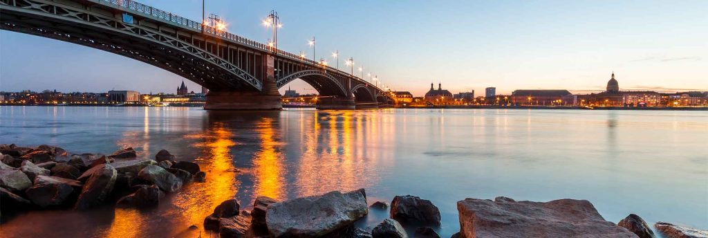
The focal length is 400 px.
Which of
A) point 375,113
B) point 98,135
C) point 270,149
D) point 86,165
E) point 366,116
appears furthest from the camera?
point 375,113

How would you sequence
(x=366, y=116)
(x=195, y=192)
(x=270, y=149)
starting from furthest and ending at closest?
1. (x=366, y=116)
2. (x=270, y=149)
3. (x=195, y=192)

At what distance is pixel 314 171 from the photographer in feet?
33.1

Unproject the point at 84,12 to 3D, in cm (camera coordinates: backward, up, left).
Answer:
(-3266, 866, 2182)

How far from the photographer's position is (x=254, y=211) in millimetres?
5355

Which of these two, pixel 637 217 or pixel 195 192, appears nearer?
pixel 637 217

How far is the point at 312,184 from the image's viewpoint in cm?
848

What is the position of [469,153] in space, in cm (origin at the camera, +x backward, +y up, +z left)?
(-1479, -128, -425)

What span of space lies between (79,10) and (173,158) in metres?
28.1

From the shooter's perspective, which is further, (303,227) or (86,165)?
(86,165)

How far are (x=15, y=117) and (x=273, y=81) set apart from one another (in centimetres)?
3628

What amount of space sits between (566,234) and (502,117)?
5835 cm

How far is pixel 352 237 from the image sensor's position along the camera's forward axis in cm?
487

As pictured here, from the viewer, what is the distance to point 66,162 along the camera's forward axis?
31.8 feet

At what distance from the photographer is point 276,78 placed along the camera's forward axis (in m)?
70.8

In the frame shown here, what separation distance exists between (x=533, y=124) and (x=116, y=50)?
44.9 meters

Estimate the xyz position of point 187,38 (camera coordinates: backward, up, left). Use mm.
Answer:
(-48250, 9644, 19909)

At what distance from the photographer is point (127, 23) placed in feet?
120

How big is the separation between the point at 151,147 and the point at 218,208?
12036 millimetres

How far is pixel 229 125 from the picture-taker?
31.5m

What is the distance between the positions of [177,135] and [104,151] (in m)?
6.89

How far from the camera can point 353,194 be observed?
621 cm

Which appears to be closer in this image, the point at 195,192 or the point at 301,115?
the point at 195,192
